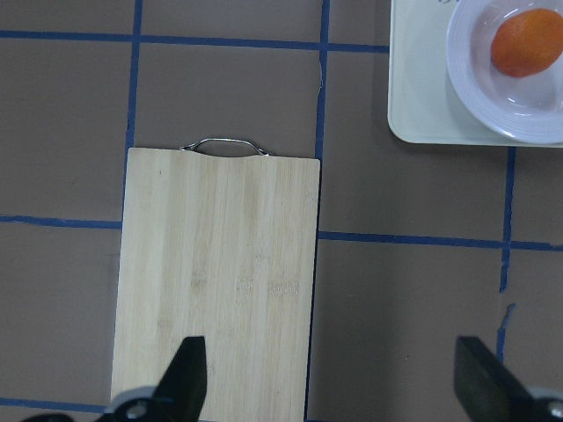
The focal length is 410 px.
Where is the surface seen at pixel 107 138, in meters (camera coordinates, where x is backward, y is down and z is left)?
(-0.529, -0.096, 0.228)

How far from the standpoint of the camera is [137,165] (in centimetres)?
52.0

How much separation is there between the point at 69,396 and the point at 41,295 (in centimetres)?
13.7

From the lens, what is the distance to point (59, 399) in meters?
0.530

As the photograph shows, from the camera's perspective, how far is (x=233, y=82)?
524 millimetres

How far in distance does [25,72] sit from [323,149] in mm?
403

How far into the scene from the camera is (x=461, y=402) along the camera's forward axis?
0.140m

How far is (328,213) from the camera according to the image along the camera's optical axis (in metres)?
0.519

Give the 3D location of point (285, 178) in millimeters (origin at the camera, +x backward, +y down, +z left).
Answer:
(-511, -44, -2)

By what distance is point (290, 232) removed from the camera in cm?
51.0

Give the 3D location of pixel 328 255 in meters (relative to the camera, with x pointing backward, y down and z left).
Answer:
(-0.518, 0.054, -0.057)

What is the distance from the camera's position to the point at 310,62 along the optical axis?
52.1 centimetres

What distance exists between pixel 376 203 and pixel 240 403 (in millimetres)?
305

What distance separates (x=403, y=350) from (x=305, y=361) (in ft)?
0.406

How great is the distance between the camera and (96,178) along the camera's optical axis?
1.736ft

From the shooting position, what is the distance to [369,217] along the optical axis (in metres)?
0.517

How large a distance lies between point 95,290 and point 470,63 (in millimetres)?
559

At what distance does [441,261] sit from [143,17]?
493mm
